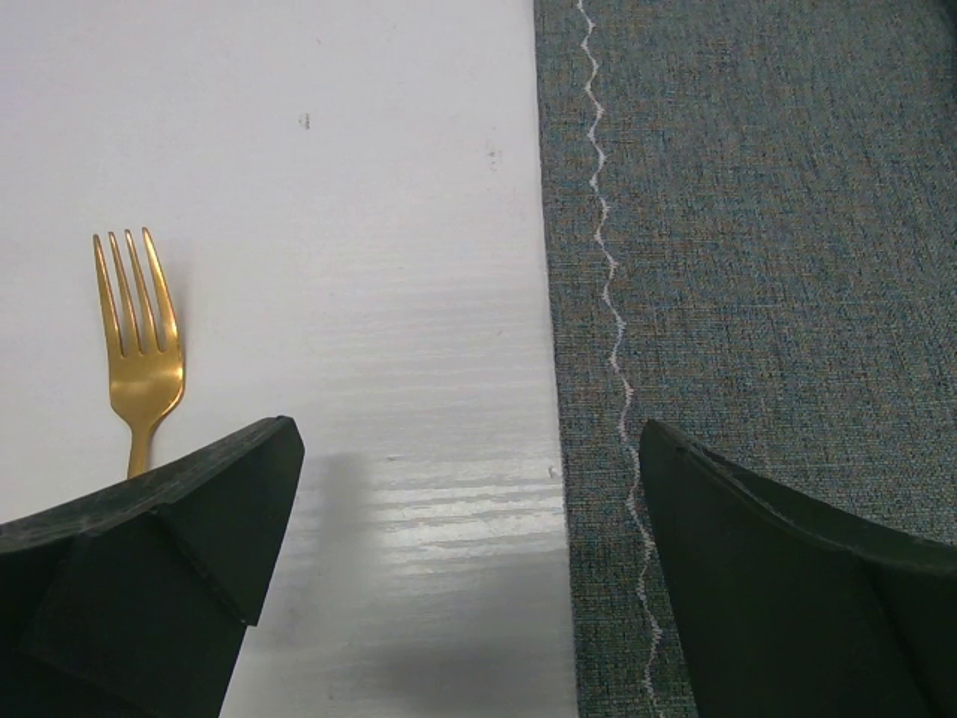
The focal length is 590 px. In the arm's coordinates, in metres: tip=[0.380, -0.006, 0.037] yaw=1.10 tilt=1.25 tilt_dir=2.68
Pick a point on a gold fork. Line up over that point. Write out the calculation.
Gold fork: at (147, 377)
Spot straight below the gripper: (475, 459)
Offset right in the picture ≈ -0.111 m
Offset up in the picture ≈ 0.026 m
Picture right, in the arm's axes = (cos(yaw), sin(yaw)) = (cos(1.10), sin(1.10)) = (0.454, 0.891)
Picture up, in the arm's axes = (-sin(yaw), cos(yaw)) = (-0.891, 0.454)
Move = offset right × picture right + offset up × picture up = -0.111 × (0.454, 0.891) + 0.026 × (-0.891, 0.454) = (-0.074, -0.087) m
Goal = tip + move = (0.380, -0.006) + (-0.074, -0.087) = (0.306, -0.093) m
Distance to move = √((-0.074)² + (-0.087)²) = 0.114 m
Lined up already (within 0.02 m)? 0.114 ≥ 0.02, so no
